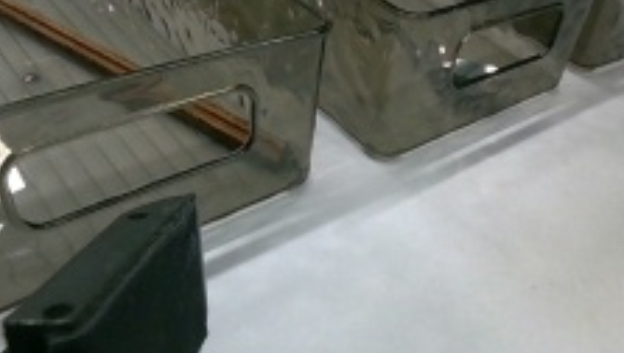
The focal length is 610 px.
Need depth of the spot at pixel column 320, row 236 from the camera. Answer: About 9.8 inches.
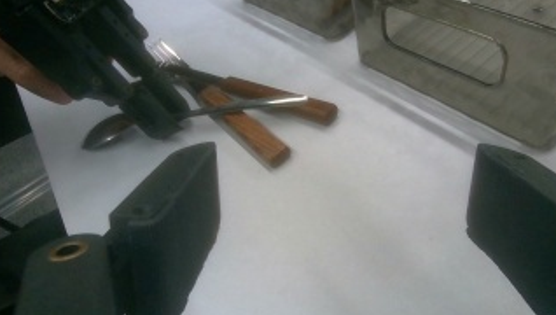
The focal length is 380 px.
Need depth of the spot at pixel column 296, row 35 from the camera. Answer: About 13.4 inches.
